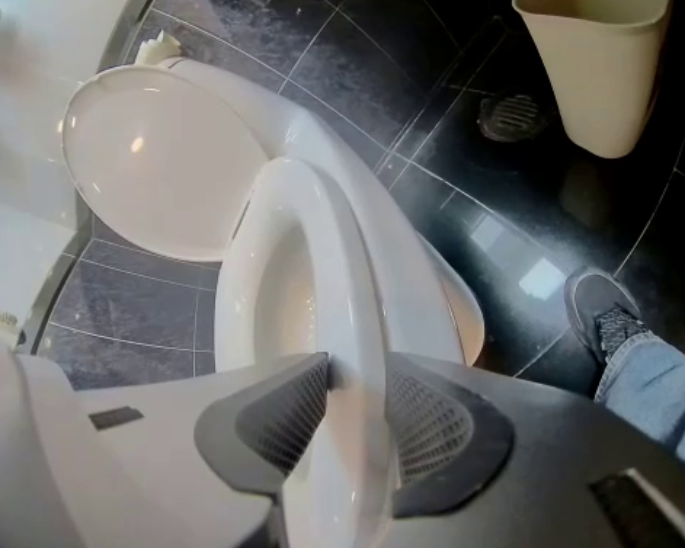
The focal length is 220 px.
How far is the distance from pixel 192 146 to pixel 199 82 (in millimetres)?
107

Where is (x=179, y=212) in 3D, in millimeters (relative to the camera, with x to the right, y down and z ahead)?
(-323, -110, 371)

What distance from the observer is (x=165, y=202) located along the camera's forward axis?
13.85 inches

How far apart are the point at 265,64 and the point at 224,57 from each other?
104 mm

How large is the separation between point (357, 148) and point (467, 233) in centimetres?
44.3

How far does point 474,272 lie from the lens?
442 mm

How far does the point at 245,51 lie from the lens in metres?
0.350

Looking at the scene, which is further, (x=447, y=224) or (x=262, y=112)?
(x=447, y=224)

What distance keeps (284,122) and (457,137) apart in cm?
47.2

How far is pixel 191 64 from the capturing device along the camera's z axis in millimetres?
269

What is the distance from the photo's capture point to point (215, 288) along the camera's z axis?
0.748 meters

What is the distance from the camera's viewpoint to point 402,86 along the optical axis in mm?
524

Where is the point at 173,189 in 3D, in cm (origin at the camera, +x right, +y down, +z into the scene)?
(-32.0, -14.7, 34.0)

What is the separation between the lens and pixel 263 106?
0.327 meters

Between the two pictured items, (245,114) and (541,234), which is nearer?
(245,114)

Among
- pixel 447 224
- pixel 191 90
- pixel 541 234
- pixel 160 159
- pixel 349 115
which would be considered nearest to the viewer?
pixel 191 90

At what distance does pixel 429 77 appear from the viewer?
0.517m

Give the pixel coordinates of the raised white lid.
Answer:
(147,183)
